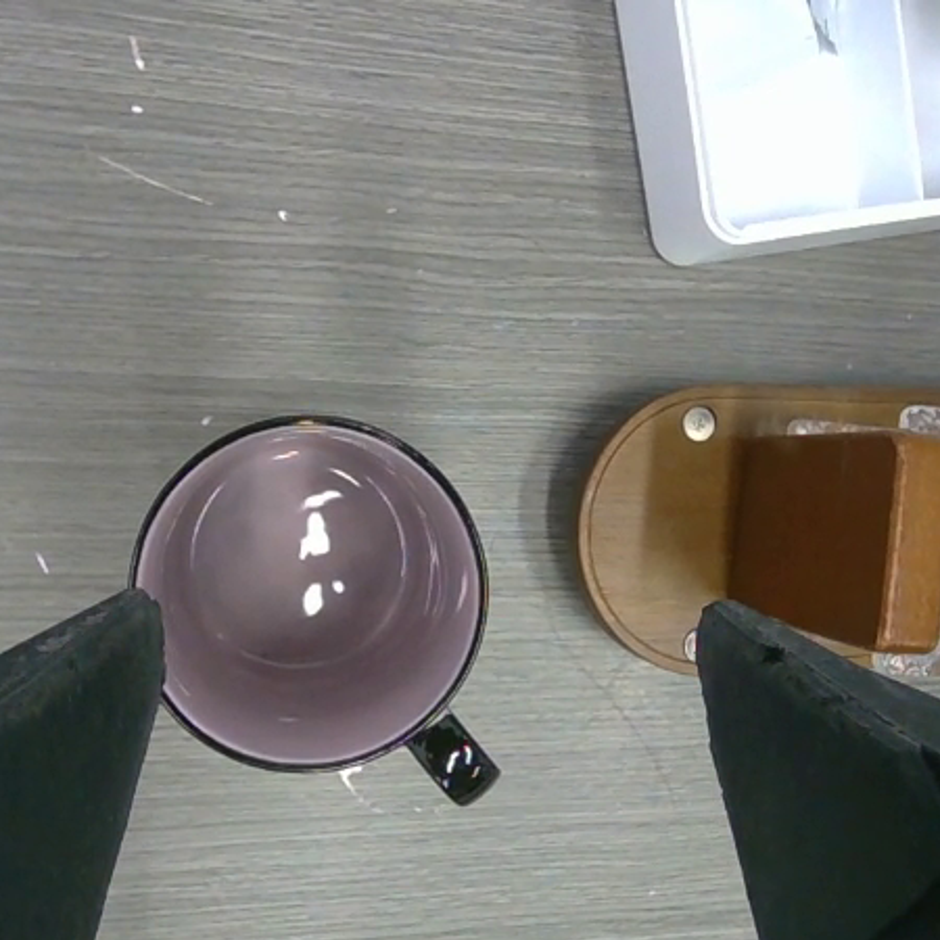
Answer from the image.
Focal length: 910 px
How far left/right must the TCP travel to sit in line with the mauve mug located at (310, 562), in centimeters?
left: 4.1 centimeters

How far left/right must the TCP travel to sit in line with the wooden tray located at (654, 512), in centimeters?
right: 7.4 centimeters

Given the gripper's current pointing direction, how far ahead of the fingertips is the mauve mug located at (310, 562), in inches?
around 3.7 inches

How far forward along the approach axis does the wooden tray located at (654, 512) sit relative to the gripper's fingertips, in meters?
around 0.112 meters

